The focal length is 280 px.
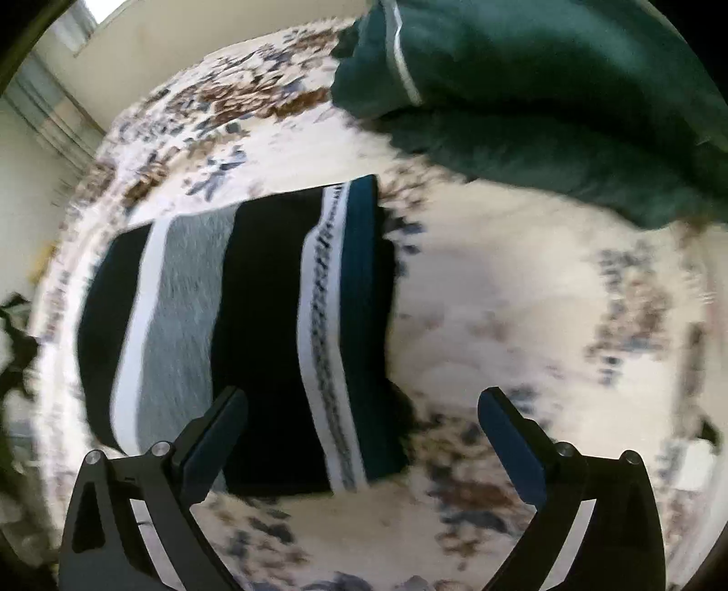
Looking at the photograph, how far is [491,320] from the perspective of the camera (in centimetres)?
15.1

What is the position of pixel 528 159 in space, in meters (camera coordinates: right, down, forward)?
(0.130, -0.117, 0.164)

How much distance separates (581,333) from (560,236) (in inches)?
2.71

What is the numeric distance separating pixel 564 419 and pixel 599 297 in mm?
86

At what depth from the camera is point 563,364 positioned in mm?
133

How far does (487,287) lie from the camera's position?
6.16 inches

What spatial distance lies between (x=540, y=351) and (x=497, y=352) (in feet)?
0.091

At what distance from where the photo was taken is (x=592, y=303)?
138mm

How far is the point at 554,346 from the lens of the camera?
0.137 meters

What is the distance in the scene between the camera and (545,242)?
0.509 feet

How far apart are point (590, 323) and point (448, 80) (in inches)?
7.69

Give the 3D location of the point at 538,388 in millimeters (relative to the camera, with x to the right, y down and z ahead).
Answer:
(102, 45, 132)

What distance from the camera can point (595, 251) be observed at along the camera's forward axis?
14.6 cm

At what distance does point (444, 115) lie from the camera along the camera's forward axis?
184 mm

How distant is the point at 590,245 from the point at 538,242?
1.91 inches

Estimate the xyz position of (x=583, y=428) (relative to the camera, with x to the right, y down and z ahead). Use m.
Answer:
(0.136, 0.072, 0.119)

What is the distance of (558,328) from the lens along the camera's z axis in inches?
5.48
